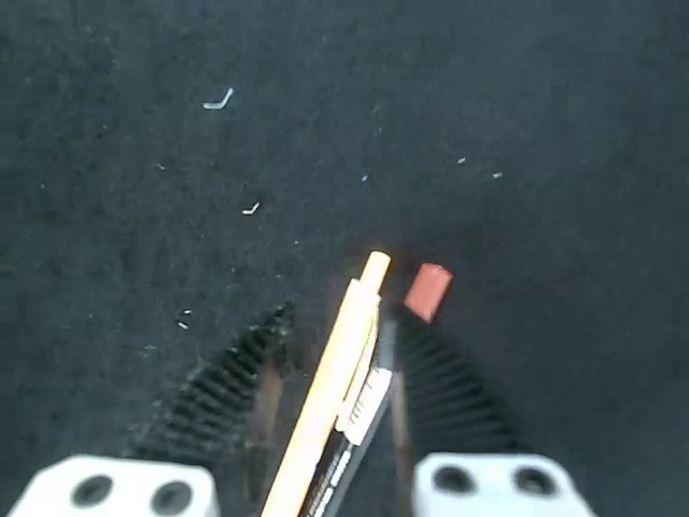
Compute the depth of the spot at (x=22, y=413) in camera coordinates.
a: 16.0 cm
b: 24.3 cm
c: 10.6 cm
a: 16.0 cm
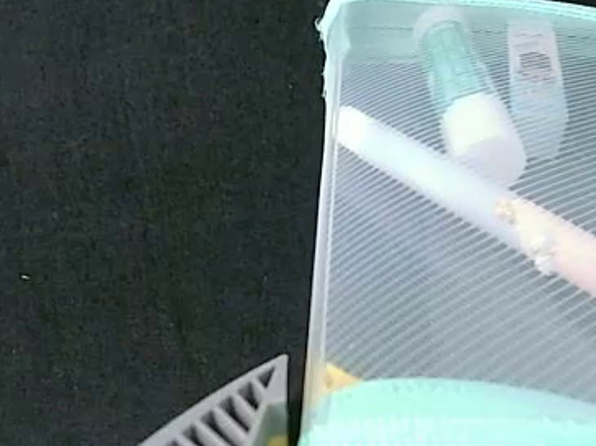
Compute the depth of the spot at (x=304, y=178) in camera coordinates.
a: 15.0 cm
b: 26.7 cm
b: 26.7 cm
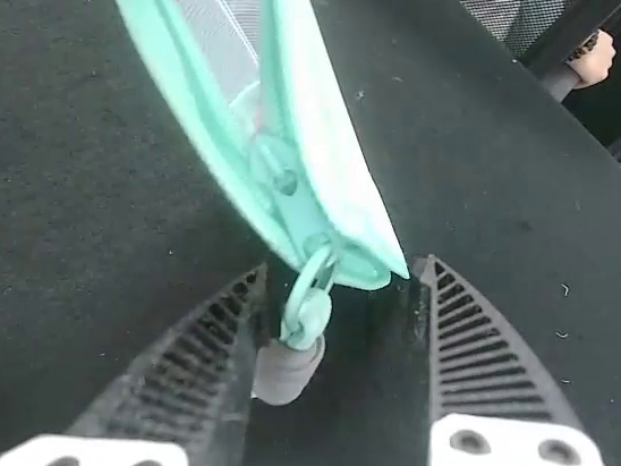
Compute the depth of the spot at (x=138, y=143) in camera coordinates.
a: 27.7 cm
b: 15.3 cm
a: 27.7 cm
